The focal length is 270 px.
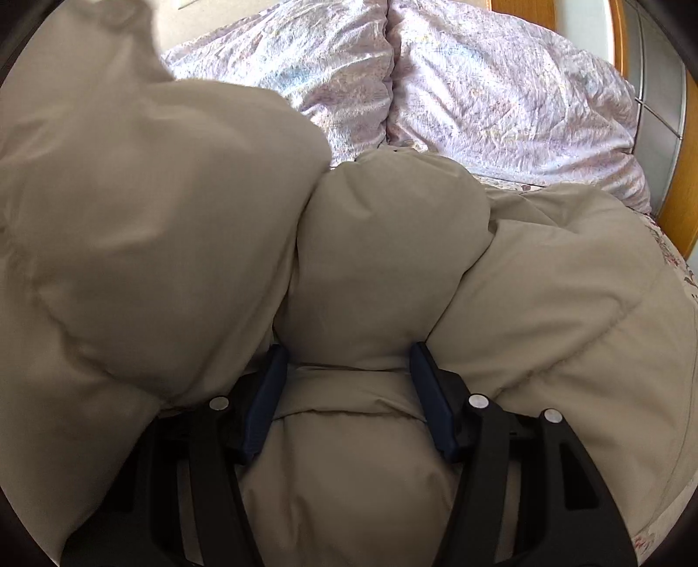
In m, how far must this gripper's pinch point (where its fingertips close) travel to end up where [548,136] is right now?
0.43

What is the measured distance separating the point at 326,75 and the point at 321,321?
36.4 cm

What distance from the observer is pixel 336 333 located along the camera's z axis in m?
0.10

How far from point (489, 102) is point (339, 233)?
0.38 metres

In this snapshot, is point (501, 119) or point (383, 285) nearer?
point (383, 285)

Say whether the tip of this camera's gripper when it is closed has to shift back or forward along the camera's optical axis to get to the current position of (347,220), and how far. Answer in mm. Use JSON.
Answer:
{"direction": "back", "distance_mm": 40}

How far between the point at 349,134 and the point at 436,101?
0.14m

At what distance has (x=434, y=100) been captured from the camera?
0.31 m

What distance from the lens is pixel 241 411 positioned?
68mm

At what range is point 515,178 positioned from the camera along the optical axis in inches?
12.52

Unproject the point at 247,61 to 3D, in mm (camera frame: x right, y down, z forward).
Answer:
(-162, -358, 301)

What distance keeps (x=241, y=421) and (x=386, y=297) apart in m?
0.06

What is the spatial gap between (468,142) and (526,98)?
0.13 m

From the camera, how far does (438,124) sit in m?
0.32

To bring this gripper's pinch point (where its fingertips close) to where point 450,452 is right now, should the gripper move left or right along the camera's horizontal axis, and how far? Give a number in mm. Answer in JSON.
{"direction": "right", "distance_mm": 26}

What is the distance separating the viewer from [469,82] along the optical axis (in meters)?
0.28

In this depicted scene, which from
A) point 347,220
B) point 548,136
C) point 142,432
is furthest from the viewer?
point 548,136

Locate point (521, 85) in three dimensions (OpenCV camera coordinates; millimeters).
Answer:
(253, -289, 250)

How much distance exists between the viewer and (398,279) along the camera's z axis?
0.09 m

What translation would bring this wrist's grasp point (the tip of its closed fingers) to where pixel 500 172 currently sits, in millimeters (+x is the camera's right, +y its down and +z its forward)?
(221, -199, 196)

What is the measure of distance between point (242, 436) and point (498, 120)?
44.2cm

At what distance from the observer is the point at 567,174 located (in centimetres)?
29.2

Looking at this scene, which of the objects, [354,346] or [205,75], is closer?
[354,346]

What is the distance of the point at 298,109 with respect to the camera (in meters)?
0.32

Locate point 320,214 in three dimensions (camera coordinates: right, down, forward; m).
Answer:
(-0.009, -0.023, 0.090)

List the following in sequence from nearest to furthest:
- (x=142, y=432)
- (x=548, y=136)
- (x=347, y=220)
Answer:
1. (x=142, y=432)
2. (x=347, y=220)
3. (x=548, y=136)

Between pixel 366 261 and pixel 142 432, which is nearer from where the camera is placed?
pixel 142 432
